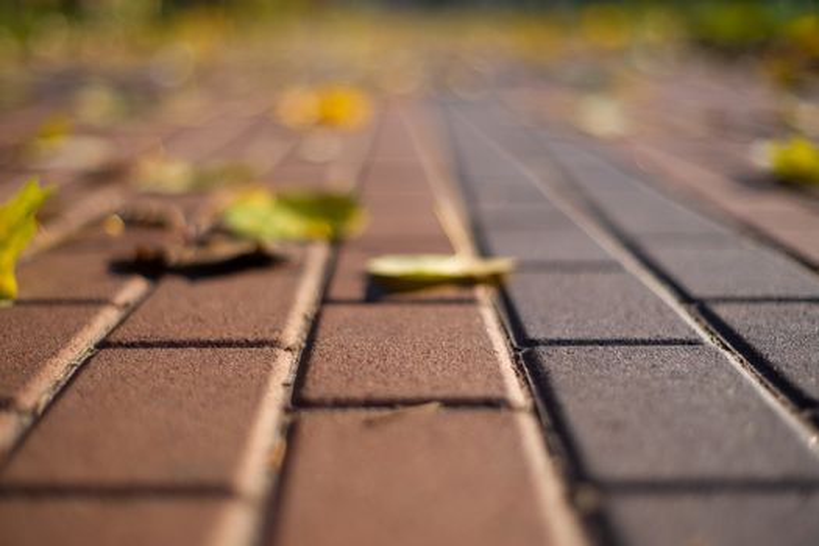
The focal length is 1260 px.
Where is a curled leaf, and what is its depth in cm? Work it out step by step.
Position in the image: (200, 256)
Opposite edges: (116, 264), (281, 255)
Size in pixels = sqrt((281 - 116)**2 + (264 - 255)**2) = 165 px
Physical size ~ 10.6 cm
Distance from the camera = focal length * physical size / size in pixels = 1260 * 10.6 / 165 = 80.9 cm
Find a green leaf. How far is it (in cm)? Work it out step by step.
Position in the image: (437, 269)
Opposite edges: (367, 270), (514, 265)
Size in pixels = sqrt((514 - 367)**2 + (270 - 265)**2) = 147 px
Physical size ~ 9.0 cm
Distance from the camera = focal length * physical size / size in pixels = 1260 * 9.0 / 147 = 77.1 cm
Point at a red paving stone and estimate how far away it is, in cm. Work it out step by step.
Position in the image: (401, 354)
Opposite edges: (309, 356), (495, 354)
Size in pixels = sqrt((495 - 309)**2 + (356 - 354)**2) = 186 px
Physical size ~ 9.7 cm
Distance from the camera = focal length * physical size / size in pixels = 1260 * 9.7 / 186 = 65.7 cm
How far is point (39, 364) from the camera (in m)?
0.653
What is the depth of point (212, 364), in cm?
65.2
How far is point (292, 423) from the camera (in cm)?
60.2
